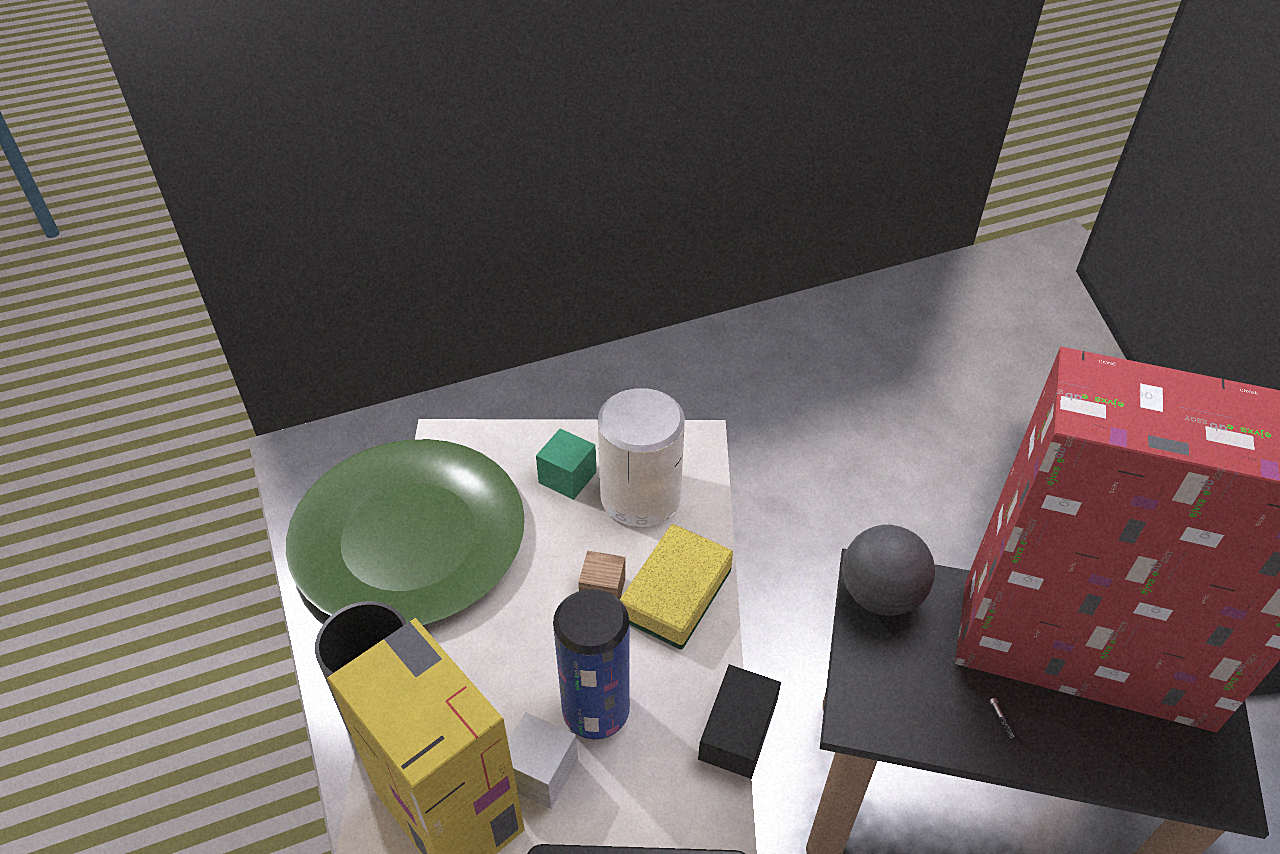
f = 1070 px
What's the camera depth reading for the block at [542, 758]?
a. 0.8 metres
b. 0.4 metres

a

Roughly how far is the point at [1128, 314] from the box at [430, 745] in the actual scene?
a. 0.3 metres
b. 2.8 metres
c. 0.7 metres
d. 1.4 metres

c

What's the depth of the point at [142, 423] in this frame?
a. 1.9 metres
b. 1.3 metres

a

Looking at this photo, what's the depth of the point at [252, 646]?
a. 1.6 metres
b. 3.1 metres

a

